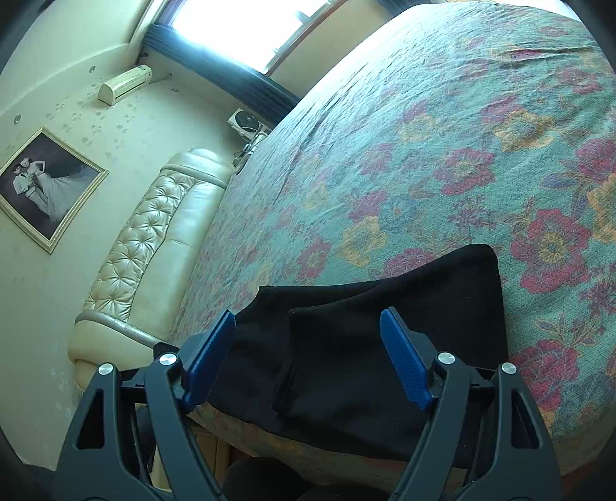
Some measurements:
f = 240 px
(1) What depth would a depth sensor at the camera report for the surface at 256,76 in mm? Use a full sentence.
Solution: The camera is separated from the surface at 256,76 by 2434 mm.
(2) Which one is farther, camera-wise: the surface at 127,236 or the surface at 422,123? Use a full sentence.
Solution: As for the surface at 127,236 and the surface at 422,123, the farther away is the surface at 127,236.
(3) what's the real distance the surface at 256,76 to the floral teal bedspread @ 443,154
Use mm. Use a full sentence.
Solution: The floral teal bedspread @ 443,154 lies at a distance from the surface at 256,76 of about 3194 mm.
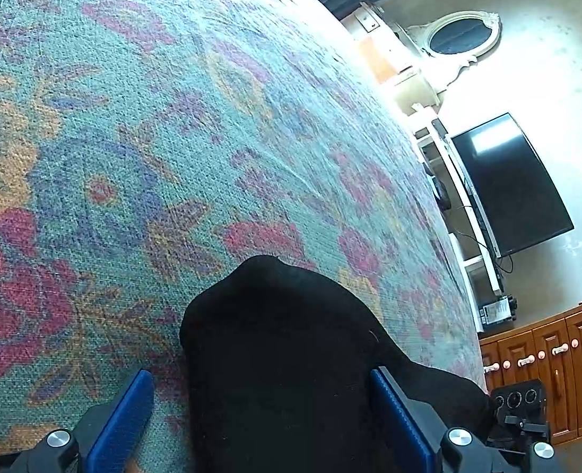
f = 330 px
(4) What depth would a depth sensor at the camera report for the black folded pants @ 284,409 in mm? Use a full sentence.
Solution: The camera is separated from the black folded pants @ 284,409 by 105 mm.
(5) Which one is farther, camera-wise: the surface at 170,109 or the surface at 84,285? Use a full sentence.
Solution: As for the surface at 170,109 and the surface at 84,285, the farther away is the surface at 170,109.
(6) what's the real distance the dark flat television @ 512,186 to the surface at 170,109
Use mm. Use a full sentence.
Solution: The surface at 170,109 lies at a distance from the dark flat television @ 512,186 of about 1949 mm.
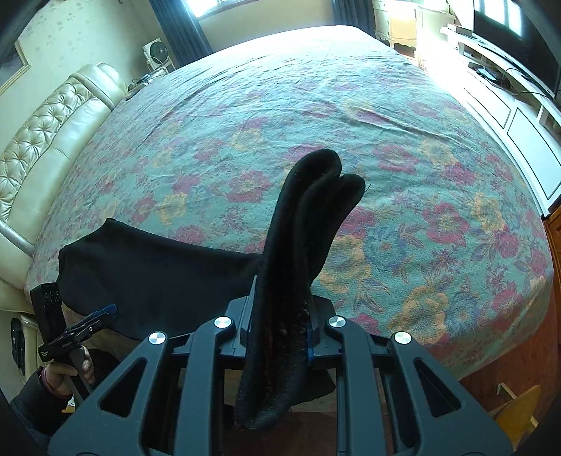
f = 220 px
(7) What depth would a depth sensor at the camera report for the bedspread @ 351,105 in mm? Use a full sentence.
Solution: The camera is separated from the bedspread @ 351,105 by 398 mm.
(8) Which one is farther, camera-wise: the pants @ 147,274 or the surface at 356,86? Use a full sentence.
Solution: As for the pants @ 147,274 and the surface at 356,86, the farther away is the surface at 356,86.
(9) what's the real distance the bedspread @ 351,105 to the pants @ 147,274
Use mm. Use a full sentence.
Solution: The pants @ 147,274 lies at a distance from the bedspread @ 351,105 of about 527 mm.
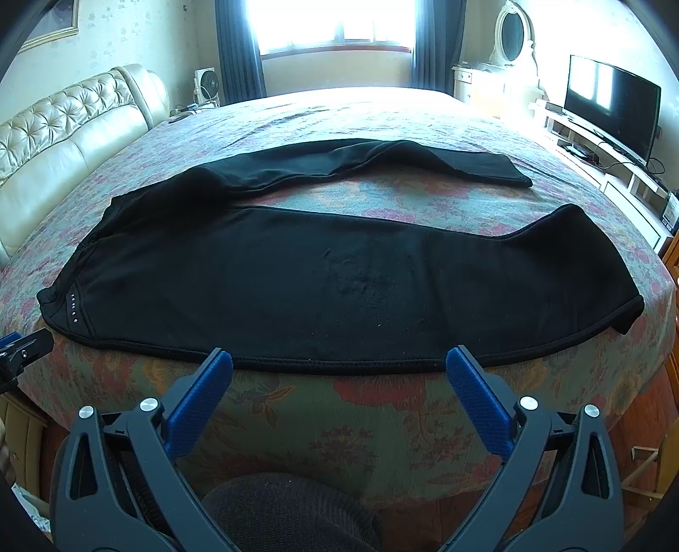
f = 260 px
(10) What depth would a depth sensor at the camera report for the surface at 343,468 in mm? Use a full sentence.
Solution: The camera is separated from the surface at 343,468 by 143 mm.
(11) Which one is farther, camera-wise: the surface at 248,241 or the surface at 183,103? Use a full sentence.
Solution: As for the surface at 248,241 and the surface at 183,103, the farther away is the surface at 183,103.
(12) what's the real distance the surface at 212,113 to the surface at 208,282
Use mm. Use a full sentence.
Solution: The surface at 208,282 lies at a distance from the surface at 212,113 of about 1337 mm.
